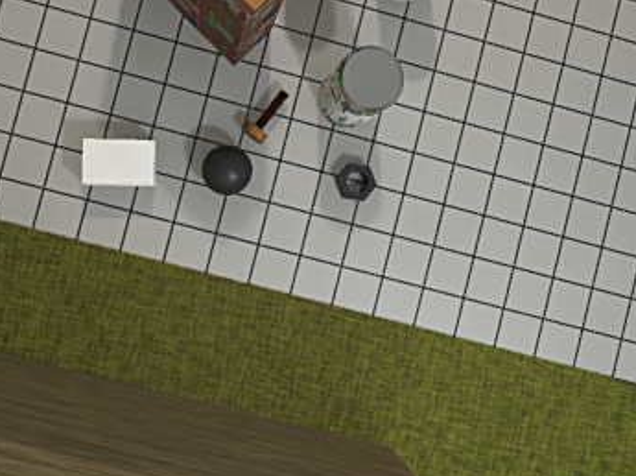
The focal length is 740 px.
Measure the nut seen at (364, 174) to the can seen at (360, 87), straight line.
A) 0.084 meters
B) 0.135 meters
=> B
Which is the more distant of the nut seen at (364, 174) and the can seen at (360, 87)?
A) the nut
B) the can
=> A
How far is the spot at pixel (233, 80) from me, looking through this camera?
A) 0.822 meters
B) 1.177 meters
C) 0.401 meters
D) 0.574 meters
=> A
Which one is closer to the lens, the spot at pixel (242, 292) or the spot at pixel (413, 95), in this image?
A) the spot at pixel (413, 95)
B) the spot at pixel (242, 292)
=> A
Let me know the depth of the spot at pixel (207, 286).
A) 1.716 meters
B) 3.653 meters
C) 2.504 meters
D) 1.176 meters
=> A
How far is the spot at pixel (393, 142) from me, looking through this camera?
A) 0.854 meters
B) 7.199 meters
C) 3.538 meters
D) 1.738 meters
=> A
